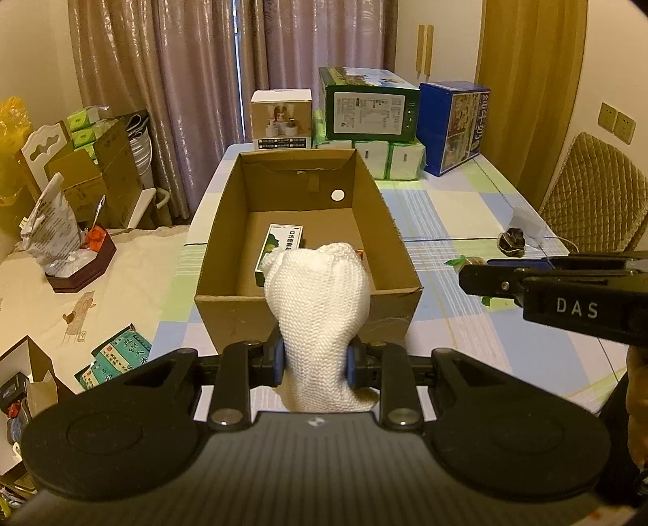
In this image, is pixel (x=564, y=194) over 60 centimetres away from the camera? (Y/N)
Y.

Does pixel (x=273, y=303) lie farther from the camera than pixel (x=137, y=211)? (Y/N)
N.

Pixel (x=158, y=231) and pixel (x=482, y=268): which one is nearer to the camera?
Pixel (x=482, y=268).

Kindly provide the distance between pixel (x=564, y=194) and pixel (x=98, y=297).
Approximately 166.5 centimetres.

